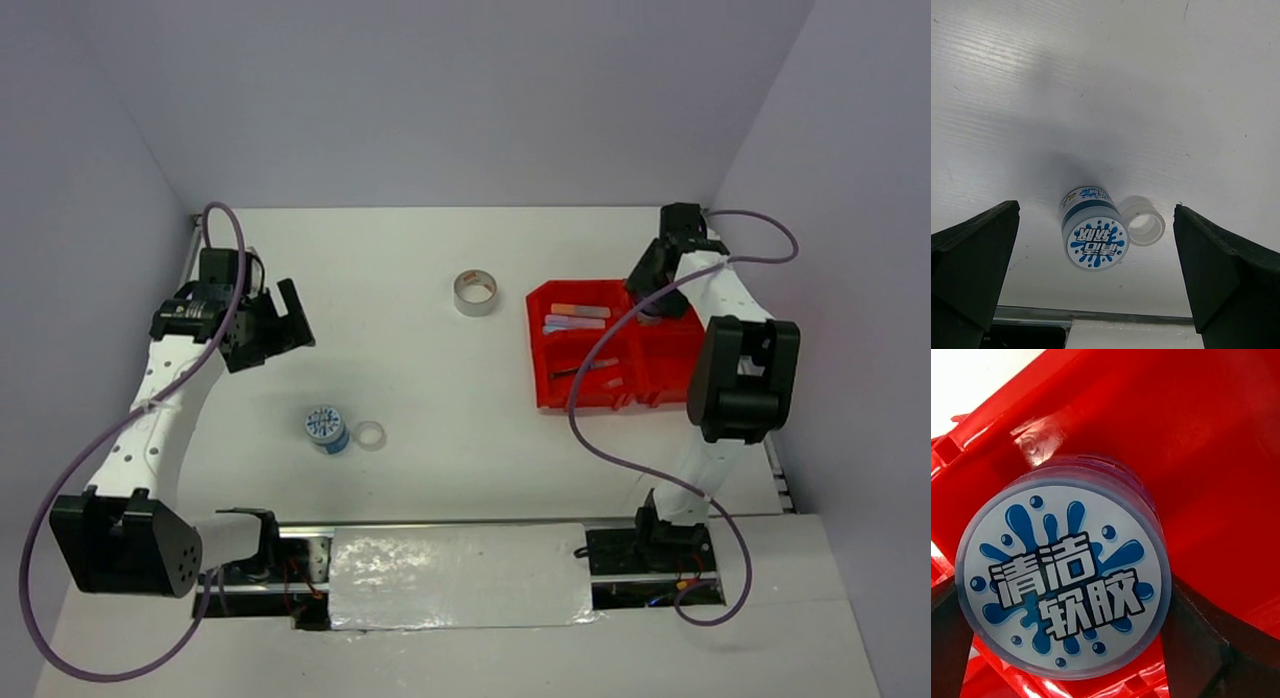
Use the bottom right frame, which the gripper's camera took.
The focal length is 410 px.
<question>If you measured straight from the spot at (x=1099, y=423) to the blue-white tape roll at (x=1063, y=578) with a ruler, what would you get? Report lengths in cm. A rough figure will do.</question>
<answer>roughly 10cm</answer>
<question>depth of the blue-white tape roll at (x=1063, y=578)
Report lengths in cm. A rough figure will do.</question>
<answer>roughly 12cm</answer>
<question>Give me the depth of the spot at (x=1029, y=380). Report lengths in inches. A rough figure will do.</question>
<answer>roughly 5in</answer>
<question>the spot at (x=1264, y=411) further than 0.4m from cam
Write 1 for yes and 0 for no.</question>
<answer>0</answer>
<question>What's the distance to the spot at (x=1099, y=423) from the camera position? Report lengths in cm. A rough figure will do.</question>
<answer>roughly 20cm</answer>
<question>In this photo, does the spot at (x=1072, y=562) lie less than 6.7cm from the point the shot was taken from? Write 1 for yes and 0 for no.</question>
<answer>0</answer>
